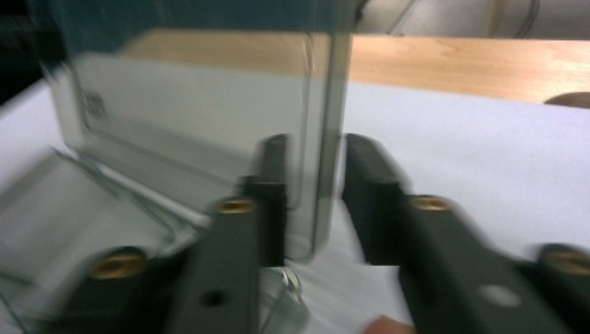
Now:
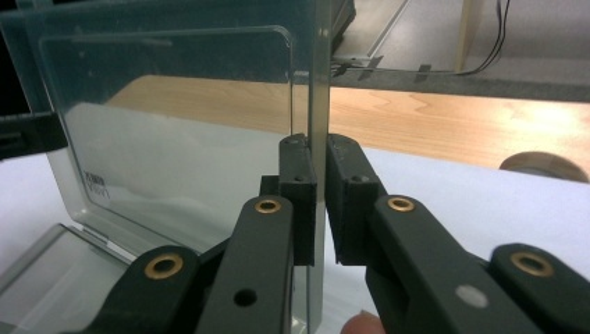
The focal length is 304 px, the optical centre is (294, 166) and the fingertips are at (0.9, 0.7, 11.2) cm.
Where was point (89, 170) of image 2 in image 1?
[90, 91]
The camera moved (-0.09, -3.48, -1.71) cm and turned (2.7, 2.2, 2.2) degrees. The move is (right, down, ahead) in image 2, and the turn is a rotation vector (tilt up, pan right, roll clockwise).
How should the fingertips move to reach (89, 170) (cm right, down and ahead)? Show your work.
Same point in image 1: (90, 91)
Lens distortion: small
With the camera's turn undone = (90, 91) rotated by (-2.7, -2.2, -2.2) degrees = (72, 112)
Shift in y = 112 - 170 = -58 px
Pixels from centre = 112 - 166 = -54 px
Depth = (focal length · move down - pixels from centre · move ahead) / shift = (304 · (-3.48) - (-54) · (-1.71)) / (-58) = (-1057.92 - 92.34) / (-58) = -1150.26 / (-58) = 19.8 cm
Right of the camera ≈ -13.5 cm
Down from the camera ≈ 0.2 cm
From the fingertips = (right, down, depth) - fingertips = (-13.5, 0.2, 19.8) - (0.9, 0.7, 11.2) = (-14.4, -0.5, 8.6) cm
Between the fingers? no
